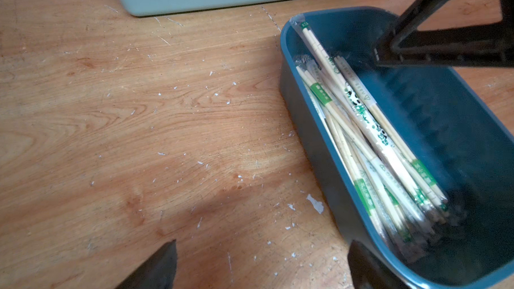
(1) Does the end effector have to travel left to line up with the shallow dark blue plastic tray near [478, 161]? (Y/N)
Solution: N
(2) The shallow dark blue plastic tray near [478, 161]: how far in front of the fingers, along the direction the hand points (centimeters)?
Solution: ~9.4 cm
